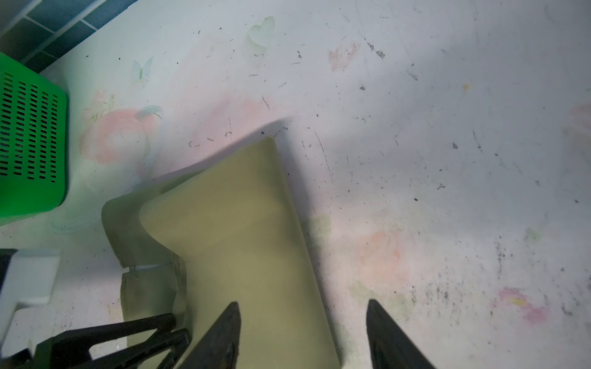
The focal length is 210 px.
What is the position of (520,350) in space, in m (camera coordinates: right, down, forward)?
(0.155, 0.104, 0.143)

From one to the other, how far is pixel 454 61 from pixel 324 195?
15.0 cm

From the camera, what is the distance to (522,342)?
0.143 metres

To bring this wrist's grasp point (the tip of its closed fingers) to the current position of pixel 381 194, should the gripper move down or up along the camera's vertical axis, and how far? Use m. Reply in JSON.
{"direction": "up", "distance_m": 0.047}

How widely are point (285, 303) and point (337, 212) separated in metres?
0.087

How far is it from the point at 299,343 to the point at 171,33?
0.385m

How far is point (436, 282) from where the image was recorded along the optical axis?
0.163 metres

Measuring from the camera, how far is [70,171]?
0.338 meters

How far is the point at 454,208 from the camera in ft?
0.536

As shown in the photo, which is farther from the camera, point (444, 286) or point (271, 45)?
point (271, 45)

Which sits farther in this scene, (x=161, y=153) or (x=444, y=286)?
(x=161, y=153)

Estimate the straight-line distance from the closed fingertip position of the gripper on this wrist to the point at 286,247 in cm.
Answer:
8.4

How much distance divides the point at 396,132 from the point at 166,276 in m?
0.282

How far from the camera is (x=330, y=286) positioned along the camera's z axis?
7.42 inches

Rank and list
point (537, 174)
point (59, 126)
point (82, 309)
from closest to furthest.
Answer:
point (537, 174) → point (82, 309) → point (59, 126)

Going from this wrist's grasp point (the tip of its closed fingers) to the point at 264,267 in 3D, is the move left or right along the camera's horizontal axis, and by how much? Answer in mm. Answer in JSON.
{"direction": "left", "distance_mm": 30}

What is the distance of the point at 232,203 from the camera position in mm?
190

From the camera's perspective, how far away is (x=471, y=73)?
6.61 inches

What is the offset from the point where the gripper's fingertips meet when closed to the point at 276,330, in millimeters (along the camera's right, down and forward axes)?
(-19, 60, 80)

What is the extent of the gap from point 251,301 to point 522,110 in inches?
10.17

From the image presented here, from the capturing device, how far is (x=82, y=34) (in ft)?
1.207

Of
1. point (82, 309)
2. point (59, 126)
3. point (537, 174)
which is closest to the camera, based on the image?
point (537, 174)

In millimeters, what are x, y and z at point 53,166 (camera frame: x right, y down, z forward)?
(-378, -34, 320)

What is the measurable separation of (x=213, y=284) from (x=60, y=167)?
0.341 m

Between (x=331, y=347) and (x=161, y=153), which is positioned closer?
(x=331, y=347)

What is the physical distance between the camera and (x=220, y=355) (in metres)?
0.074

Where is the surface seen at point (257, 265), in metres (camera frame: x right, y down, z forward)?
(-0.036, 0.063, 0.185)
